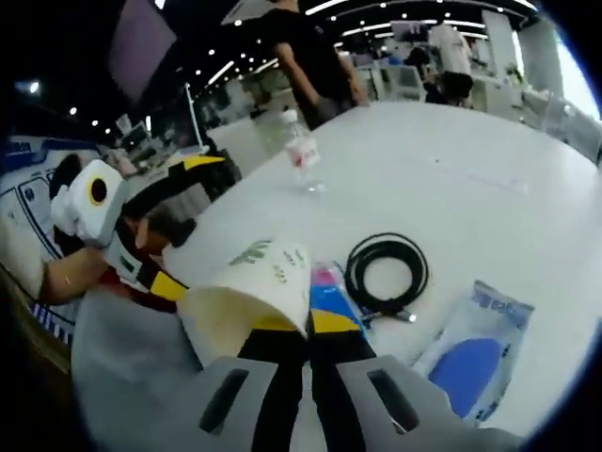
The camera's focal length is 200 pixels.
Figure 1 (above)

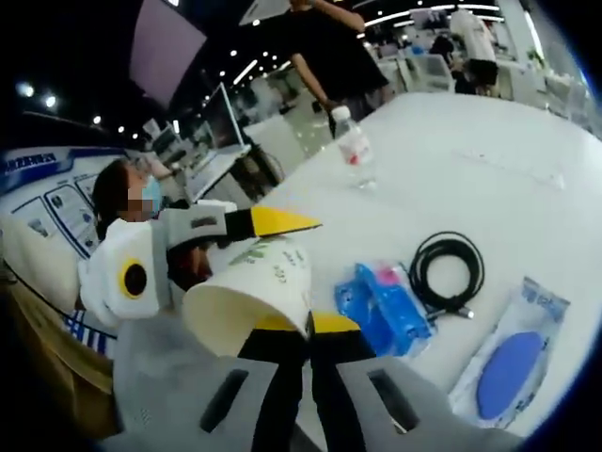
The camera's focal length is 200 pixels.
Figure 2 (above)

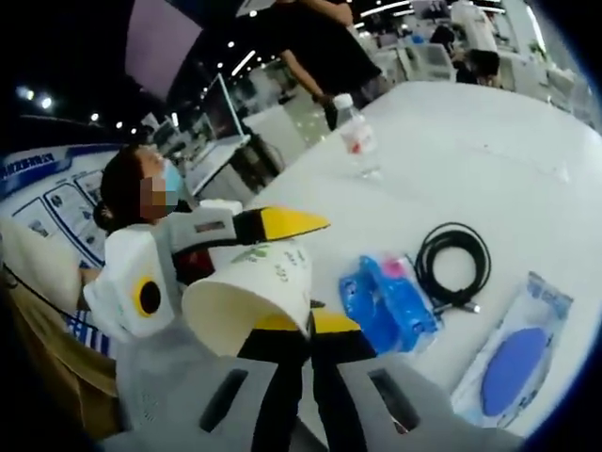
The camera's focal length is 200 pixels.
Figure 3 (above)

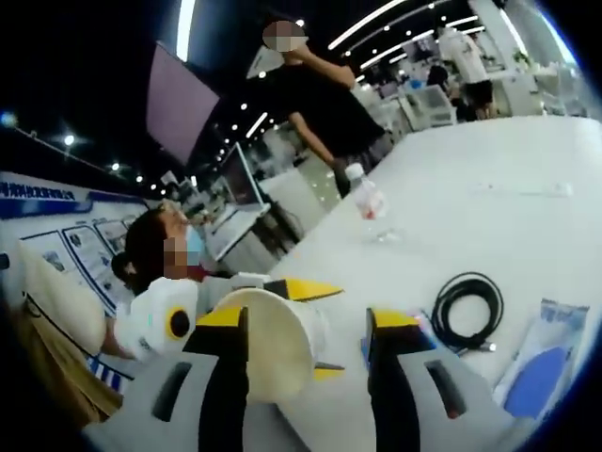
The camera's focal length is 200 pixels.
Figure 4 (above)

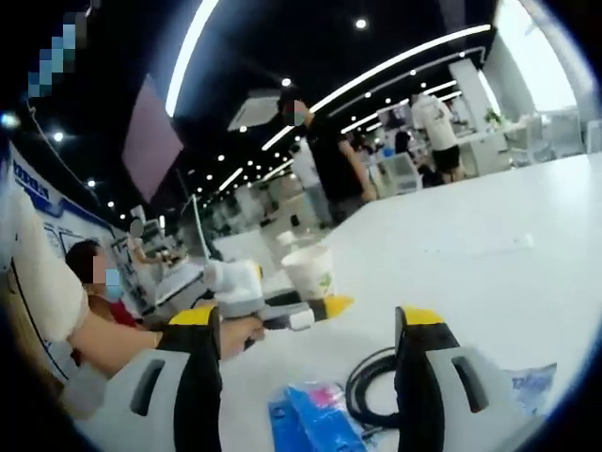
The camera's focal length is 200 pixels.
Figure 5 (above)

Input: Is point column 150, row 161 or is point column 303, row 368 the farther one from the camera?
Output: point column 150, row 161
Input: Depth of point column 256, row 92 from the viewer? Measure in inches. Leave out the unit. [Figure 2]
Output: 155.1
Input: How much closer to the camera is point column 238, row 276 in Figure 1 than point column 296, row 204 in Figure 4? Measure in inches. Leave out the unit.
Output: 80.8
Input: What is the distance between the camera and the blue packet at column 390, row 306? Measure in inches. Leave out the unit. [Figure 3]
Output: 7.3
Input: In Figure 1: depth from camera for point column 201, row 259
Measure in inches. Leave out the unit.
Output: 15.2
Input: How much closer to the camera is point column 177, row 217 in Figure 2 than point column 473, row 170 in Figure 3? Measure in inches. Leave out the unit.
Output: 5.2
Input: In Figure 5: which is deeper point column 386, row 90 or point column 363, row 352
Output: point column 386, row 90
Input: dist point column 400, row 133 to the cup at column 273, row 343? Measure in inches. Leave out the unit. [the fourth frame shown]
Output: 139.4
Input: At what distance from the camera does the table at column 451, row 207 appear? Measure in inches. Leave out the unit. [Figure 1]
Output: 10.5
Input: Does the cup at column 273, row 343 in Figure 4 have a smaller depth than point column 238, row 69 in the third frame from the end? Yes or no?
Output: yes
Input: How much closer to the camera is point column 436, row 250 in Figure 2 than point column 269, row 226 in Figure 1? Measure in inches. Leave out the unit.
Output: 6.2
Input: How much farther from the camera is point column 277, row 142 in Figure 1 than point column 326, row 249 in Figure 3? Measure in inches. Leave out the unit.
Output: 116.7
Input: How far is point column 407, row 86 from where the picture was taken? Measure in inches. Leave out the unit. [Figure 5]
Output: 154.3
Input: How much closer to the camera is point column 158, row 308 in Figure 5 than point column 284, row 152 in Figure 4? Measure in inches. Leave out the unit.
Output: 163.2
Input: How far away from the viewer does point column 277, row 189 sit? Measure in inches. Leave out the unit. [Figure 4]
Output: 81.4
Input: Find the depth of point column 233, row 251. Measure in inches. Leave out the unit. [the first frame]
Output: 14.6
